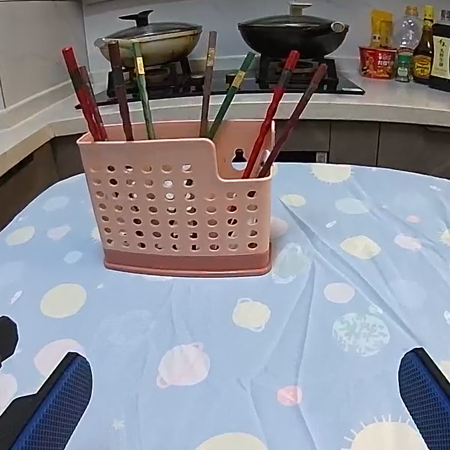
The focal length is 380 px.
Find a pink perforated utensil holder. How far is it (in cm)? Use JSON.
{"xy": [173, 204], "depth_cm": 35.0}
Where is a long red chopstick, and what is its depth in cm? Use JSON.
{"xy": [293, 56], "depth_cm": 33.5}
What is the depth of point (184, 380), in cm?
28.2
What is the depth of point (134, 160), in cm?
32.7
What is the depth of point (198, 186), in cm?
33.8
